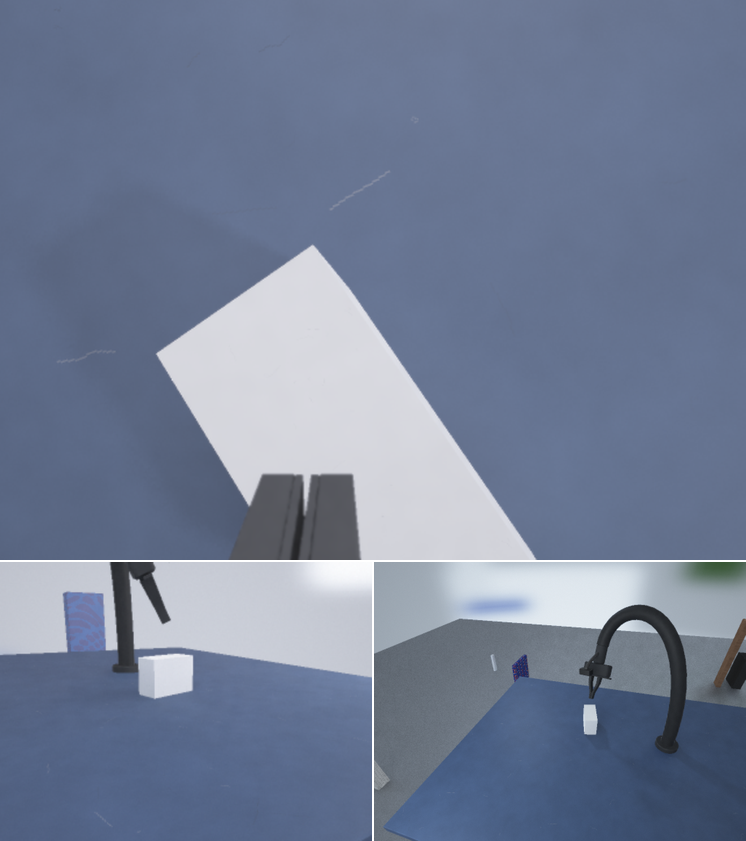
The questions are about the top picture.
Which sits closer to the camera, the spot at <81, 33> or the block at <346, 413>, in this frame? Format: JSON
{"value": "block at <346, 413>"}
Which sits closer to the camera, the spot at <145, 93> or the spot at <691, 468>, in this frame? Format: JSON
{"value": "spot at <691, 468>"}
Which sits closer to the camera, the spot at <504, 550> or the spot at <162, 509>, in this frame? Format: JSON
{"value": "spot at <504, 550>"}
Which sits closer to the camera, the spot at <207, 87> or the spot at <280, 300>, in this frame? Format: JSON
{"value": "spot at <280, 300>"}
